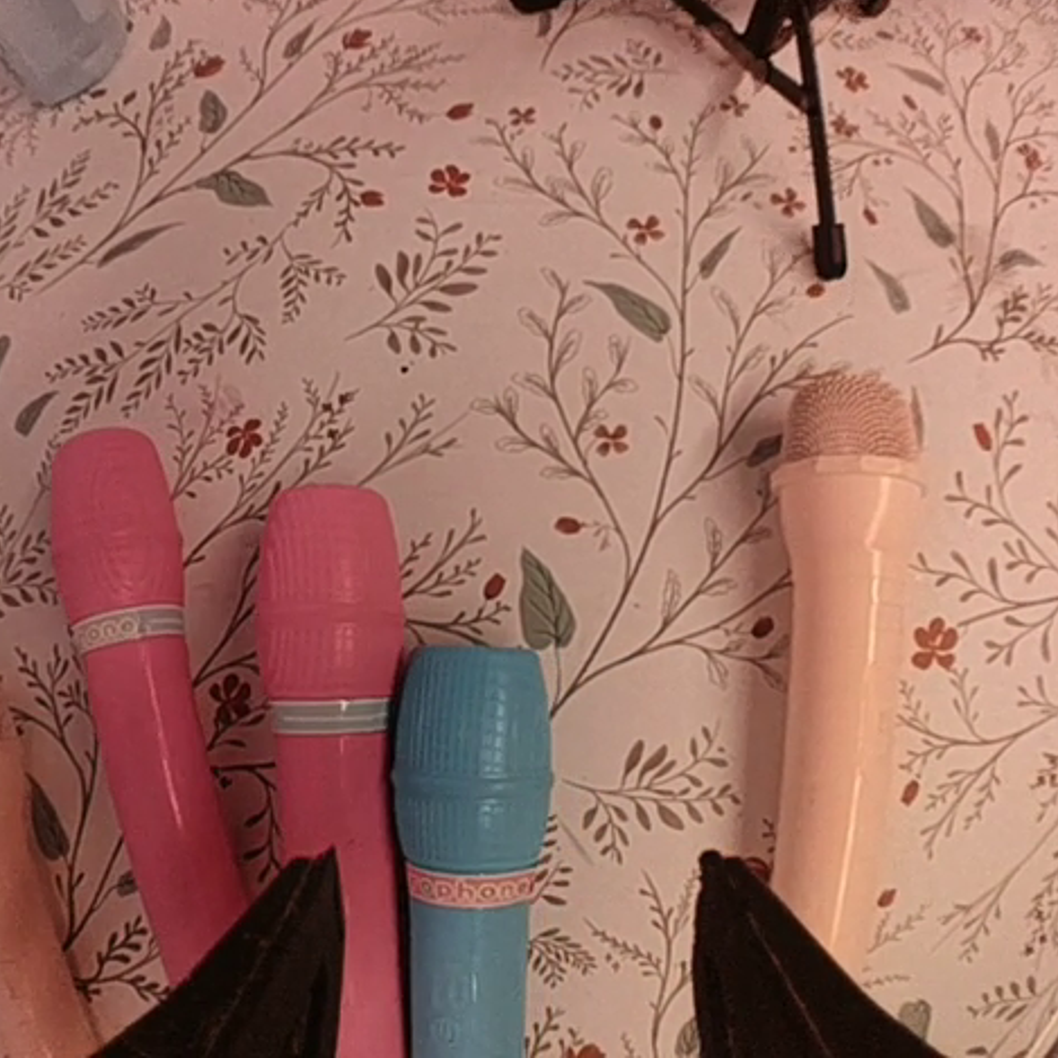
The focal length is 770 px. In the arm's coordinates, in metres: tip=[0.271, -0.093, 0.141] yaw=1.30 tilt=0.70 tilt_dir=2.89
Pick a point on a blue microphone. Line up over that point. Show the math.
Blue microphone: at (472, 720)
Spot straight below the gripper: (524, 804)
Error right in the image ≈ -0.012 m
Error up in the image ≈ 0.022 m
Image right, in the arm's axes = (cos(yaw), sin(yaw)) = (cos(1.30), sin(1.30)) = (0.267, 0.964)
Image up, in the arm's axes = (-sin(yaw), cos(yaw)) = (-0.964, 0.267)
Move = error right × image right + error up × image up = -0.012 × (0.267, 0.964) + 0.022 × (-0.964, 0.267) = (-0.024, -0.006) m
New position = tip + move = (0.271, -0.093) + (-0.024, -0.006) = (0.247, -0.099) m
Length of the move = √((-0.024)² + (-0.006)²) = 0.025 m
Lined up before the move (within 0.02 m)? 0.025 ≥ 0.02, so no
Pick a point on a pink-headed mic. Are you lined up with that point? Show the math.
Pink-headed mic: at (118, 533)
Spot straight below the gripper: (524, 804)
Error right in the image ≈ -0.121 m
Error up in the image ≈ 0.072 m
Image right, in the arm's axes = (cos(yaw), sin(yaw)) = (cos(1.30), sin(1.30)) = (0.267, 0.964)
Image up, in the arm's axes = (-sin(yaw), cos(yaw)) = (-0.964, 0.267)
Move = error right × image right + error up × image up = -0.121 × (0.267, 0.964) + 0.072 × (-0.964, 0.267) = (-0.102, -0.097) m
New position = tip + move = (0.271, -0.093) + (-0.102, -0.097) = (0.169, -0.190) m
Length of the move = √((-0.102)² + (-0.097)²) = 0.141 m
Lined up (within 0.02 m)? 0.141 ≥ 0.02, so no
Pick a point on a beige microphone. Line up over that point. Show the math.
Beige microphone: at (849, 483)
Spot straight below the gripper: (524, 804)
Error right in the image ≈ 0.094 m
Error up in the image ≈ 0.085 m
Image right, in the arm's axes = (cos(yaw), sin(yaw)) = (cos(1.30), sin(1.30)) = (0.267, 0.964)
Image up, in the arm's axes = (-sin(yaw), cos(yaw)) = (-0.964, 0.267)
Move = error right × image right + error up × image up = 0.094 × (0.267, 0.964) + 0.085 × (-0.964, 0.267) = (-0.057, 0.113) m
New position = tip + move = (0.271, -0.093) + (-0.057, 0.113) = (0.214, 0.020) m
Length of the move = √((-0.057)² + 0.113²) = 0.127 m
Lined up before the move (within 0.02 m)? 0.127 ≥ 0.02, so no
